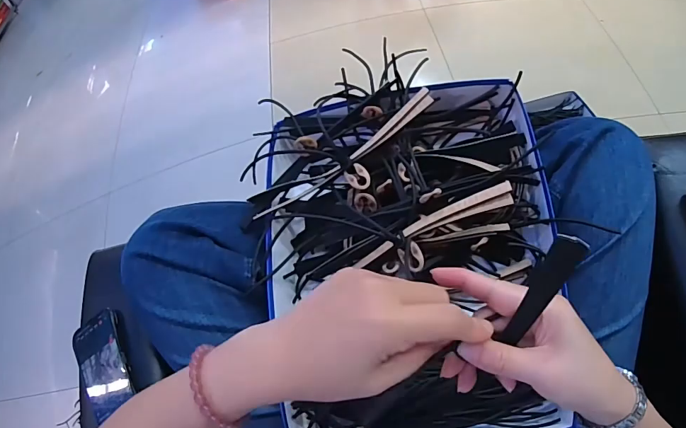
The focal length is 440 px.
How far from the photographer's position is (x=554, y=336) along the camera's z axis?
0.23 m

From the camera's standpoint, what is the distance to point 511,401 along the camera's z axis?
1.214 feet

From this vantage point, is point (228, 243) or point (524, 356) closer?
point (524, 356)

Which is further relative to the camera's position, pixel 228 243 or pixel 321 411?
pixel 228 243

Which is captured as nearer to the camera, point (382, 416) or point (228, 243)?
point (382, 416)

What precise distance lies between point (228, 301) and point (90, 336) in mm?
212

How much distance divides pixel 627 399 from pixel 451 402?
0.593 feet

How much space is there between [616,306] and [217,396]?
0.37 m

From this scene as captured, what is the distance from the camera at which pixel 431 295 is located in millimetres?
240

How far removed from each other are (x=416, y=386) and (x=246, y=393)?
197mm

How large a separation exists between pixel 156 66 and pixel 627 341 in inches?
68.46

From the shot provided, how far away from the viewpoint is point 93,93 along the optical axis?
1574 mm

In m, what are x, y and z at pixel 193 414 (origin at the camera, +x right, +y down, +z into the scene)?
(-0.096, 0.117, 0.235)

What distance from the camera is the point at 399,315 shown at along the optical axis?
0.22 metres

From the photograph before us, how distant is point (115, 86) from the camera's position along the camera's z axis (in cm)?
155.1

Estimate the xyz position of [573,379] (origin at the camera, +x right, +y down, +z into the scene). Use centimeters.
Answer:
(13.7, 9.9, 22.1)

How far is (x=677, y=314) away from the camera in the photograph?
0.35 meters

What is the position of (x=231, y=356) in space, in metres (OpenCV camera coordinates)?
(-0.069, 0.082, 0.245)

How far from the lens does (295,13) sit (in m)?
1.57

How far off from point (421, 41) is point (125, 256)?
118.4 centimetres

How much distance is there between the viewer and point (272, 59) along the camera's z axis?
4.613 feet
